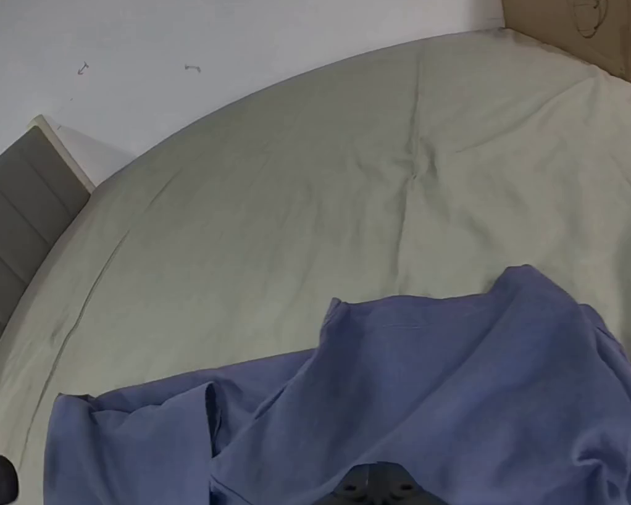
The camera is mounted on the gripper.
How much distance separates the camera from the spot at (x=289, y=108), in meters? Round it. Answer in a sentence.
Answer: Along the camera's viewing axis, the spot at (x=289, y=108) is 0.70 m out.
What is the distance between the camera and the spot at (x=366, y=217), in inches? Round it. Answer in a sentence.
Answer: The spot at (x=366, y=217) appears at a camera distance of 13 in.
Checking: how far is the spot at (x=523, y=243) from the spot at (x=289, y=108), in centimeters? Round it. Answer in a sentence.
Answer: The real-world distance between the spot at (x=523, y=243) and the spot at (x=289, y=108) is approximately 59 cm.
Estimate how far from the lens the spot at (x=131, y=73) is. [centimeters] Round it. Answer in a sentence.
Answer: From where the picture was taken, the spot at (x=131, y=73) is about 97 cm away.
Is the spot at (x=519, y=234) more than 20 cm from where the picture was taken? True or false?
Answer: True
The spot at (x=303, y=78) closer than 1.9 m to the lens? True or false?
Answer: True
